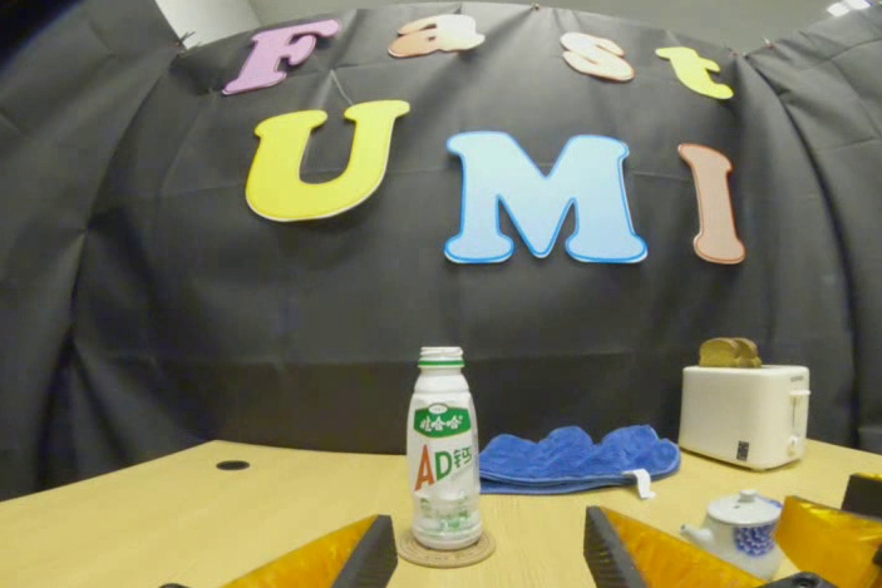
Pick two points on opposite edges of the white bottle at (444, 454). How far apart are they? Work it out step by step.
Real span ≈ 5.7 cm
Edges: (408, 457), (478, 452)
Span in pixels = √((478 - 408)² + (457 - 452)²) = 70 px
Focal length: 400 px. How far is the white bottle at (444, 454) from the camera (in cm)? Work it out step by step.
Depth = focal length · real span / span in pixels = 400 · 5.7 / 70 = 32.6 cm
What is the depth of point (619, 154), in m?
0.664
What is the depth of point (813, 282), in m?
0.664
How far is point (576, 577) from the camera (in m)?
0.257
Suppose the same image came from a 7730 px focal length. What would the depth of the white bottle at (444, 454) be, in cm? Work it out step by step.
Depth = focal length · real span / span in pixels = 7730 · 5.7 / 70 = 629.4 cm
